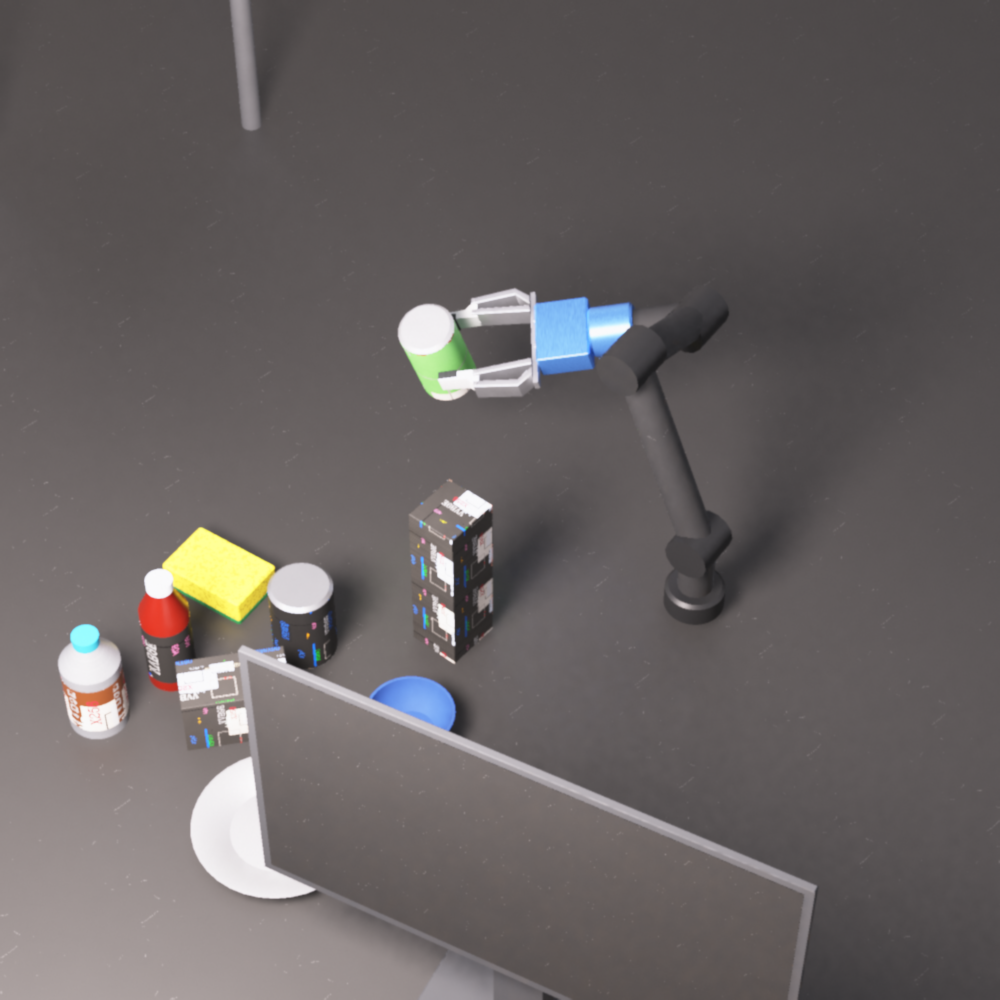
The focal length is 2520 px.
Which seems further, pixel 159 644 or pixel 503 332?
pixel 503 332

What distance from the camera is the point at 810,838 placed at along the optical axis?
274.2 cm

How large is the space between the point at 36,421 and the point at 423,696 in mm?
668

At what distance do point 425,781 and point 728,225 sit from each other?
1328mm

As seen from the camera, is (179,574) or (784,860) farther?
(179,574)

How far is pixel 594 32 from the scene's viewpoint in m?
3.693

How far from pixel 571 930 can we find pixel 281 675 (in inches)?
14.41

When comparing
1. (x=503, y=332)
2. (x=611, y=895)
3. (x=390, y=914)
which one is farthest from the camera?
(x=503, y=332)

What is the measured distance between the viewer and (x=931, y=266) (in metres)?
3.355

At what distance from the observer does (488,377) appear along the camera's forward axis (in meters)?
2.914

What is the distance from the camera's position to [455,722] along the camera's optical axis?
2.848 metres

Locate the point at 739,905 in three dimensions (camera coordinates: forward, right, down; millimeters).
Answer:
(2195, 209, 353)

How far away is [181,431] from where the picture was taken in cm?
315.2

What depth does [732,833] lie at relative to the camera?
9.011ft

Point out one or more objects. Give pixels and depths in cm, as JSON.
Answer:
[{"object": "can", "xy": [434, 347], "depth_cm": 288.0}, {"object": "bottle", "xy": [94, 684], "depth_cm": 276.0}]

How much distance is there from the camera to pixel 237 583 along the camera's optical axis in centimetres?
293.8

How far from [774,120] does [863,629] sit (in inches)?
36.45

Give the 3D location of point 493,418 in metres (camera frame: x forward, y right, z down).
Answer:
(3.167, -0.008, -0.102)
